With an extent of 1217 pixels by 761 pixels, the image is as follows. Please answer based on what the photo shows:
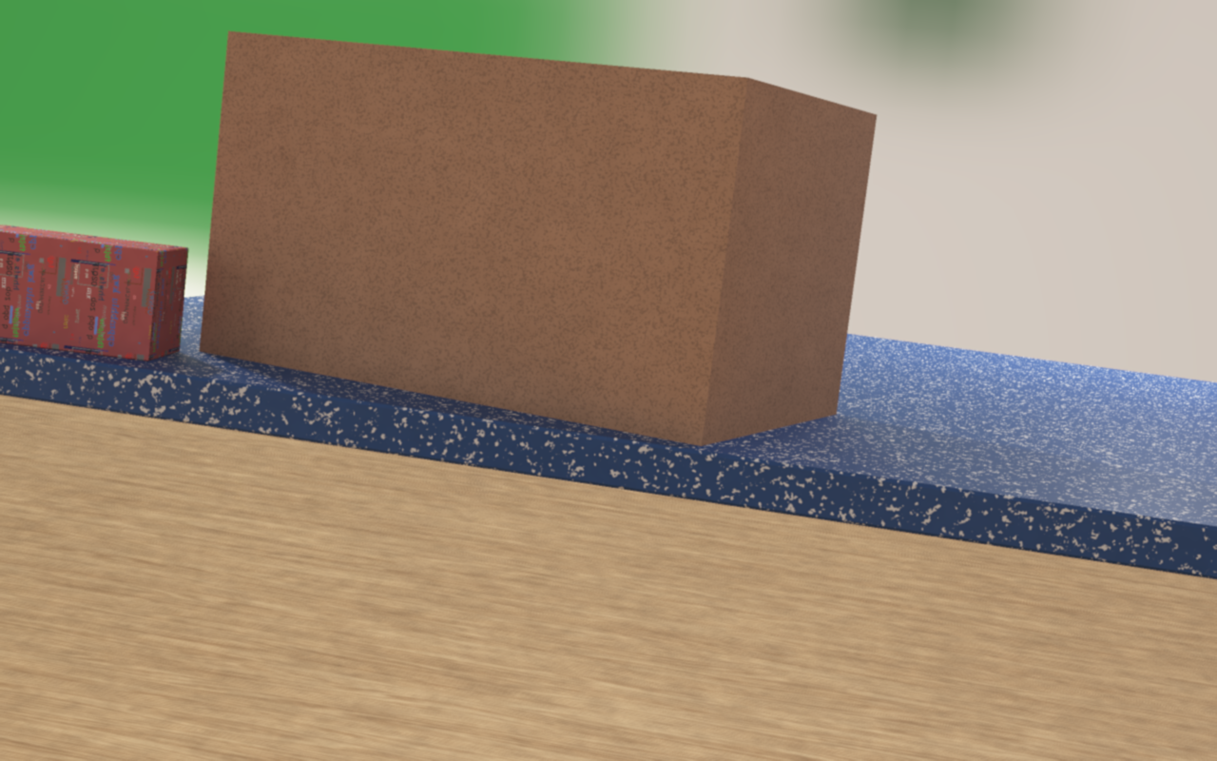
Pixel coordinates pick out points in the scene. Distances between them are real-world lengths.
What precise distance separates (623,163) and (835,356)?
276 mm

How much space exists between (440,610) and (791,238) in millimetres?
2651

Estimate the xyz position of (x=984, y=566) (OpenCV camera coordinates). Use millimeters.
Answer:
(1054, 521, 4812)

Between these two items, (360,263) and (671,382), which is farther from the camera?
(360,263)

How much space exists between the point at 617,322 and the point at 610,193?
7.9 cm

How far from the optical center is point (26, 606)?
130.86 inches

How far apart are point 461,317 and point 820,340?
264 millimetres

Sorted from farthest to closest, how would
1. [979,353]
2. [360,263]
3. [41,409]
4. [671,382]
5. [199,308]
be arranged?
[41,409], [979,353], [199,308], [360,263], [671,382]

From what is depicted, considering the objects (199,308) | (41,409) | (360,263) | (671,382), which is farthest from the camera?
(41,409)

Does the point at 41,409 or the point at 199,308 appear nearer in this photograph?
the point at 199,308

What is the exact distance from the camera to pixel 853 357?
1759 mm

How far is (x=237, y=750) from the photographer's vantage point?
105.82 inches

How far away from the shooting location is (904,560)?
4759mm

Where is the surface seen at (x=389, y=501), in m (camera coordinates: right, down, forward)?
(-0.603, 0.333, 4.722)

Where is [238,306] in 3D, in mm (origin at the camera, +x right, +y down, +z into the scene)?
(-253, -50, 1174)

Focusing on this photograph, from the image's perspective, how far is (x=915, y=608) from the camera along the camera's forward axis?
13.786ft

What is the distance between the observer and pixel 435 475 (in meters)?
5.198

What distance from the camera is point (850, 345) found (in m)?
1.898

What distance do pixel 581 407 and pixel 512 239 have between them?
0.377ft

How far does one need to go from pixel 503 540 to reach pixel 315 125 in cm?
331.8

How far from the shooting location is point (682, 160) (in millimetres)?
1027

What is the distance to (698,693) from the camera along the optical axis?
10.754 feet
